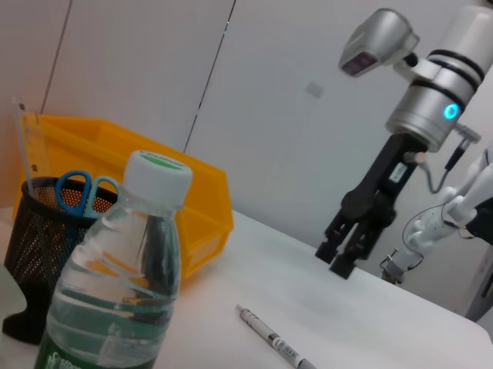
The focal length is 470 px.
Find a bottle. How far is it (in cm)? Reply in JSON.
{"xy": [116, 292], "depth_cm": 21.5}
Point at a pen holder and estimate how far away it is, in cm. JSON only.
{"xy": [38, 246], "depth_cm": 33.2}
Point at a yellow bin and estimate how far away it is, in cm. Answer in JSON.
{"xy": [193, 223], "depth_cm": 57.0}
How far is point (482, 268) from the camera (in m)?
2.050
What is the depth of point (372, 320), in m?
0.612
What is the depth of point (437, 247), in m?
2.325
